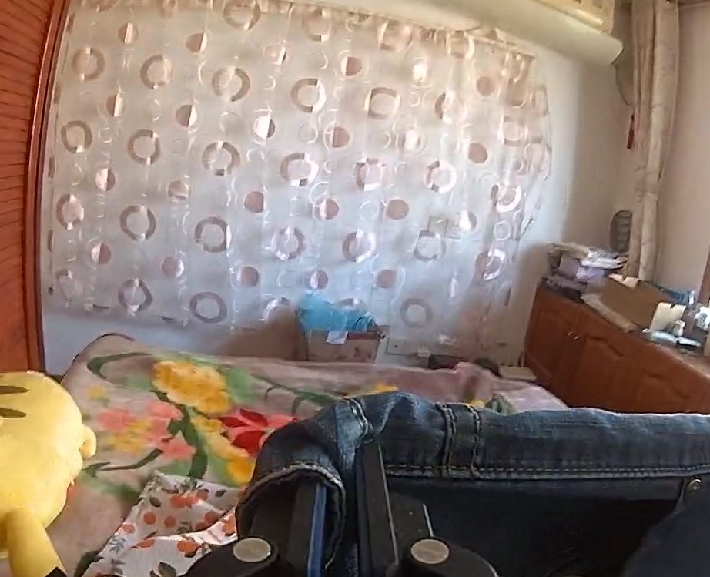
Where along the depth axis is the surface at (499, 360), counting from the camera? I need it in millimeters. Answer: I'd estimate 2249 millimeters.
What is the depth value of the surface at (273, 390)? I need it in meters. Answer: Roughly 1.195 meters.
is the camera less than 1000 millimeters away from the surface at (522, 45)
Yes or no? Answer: No.
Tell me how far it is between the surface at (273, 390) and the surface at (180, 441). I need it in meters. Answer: Around 0.355 meters, point to point.
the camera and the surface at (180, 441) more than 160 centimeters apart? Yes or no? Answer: No.
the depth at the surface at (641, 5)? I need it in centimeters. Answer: 178.2 centimeters or so.
